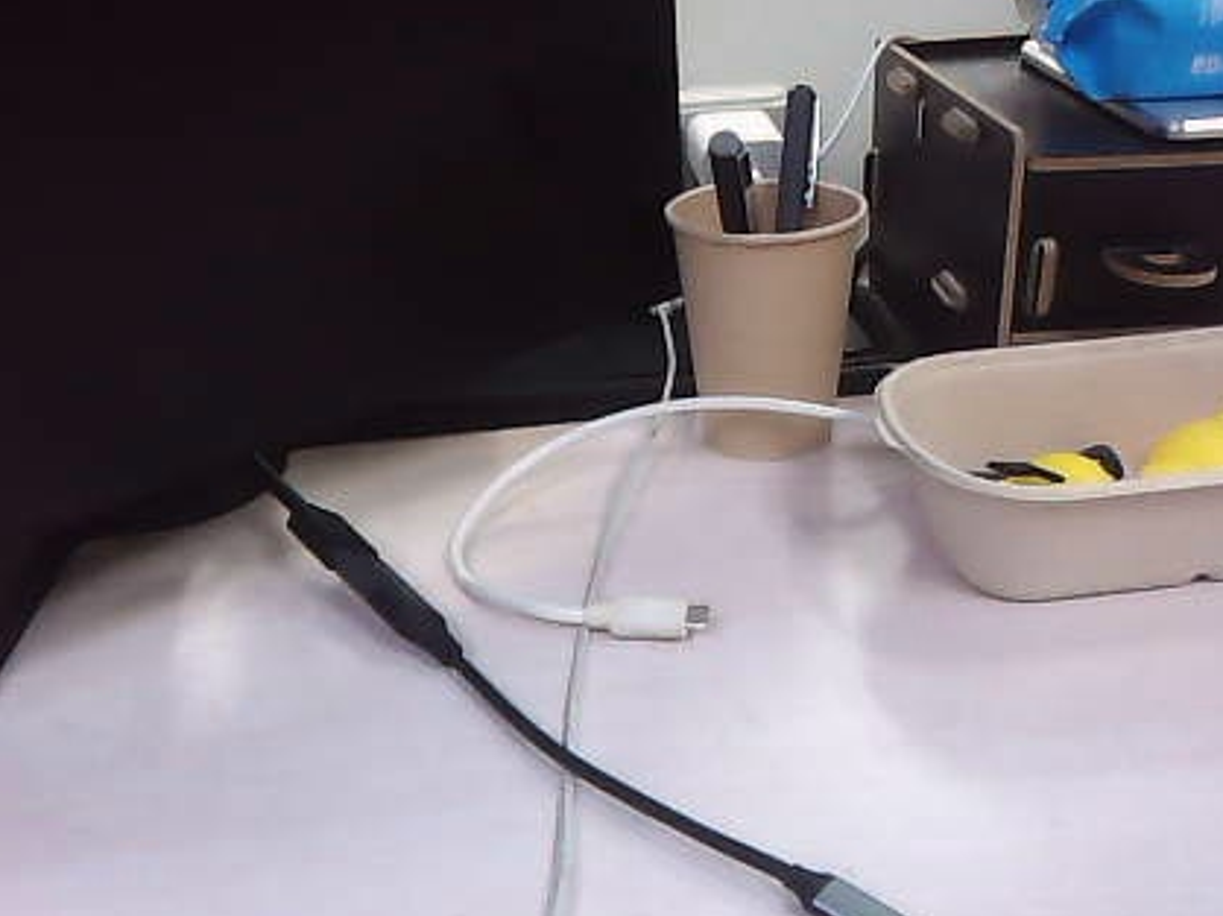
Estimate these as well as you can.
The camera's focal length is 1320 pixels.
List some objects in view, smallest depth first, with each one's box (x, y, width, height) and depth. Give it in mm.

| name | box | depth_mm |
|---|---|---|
| white usb cable | [448, 395, 427, 246] | 416 |
| yellow toy | [977, 445, 147, 41] | 445 |
| black pen | [708, 129, 44, 105] | 448 |
| brown paper cup | [664, 181, 205, 278] | 489 |
| black pen | [775, 85, 41, 146] | 513 |

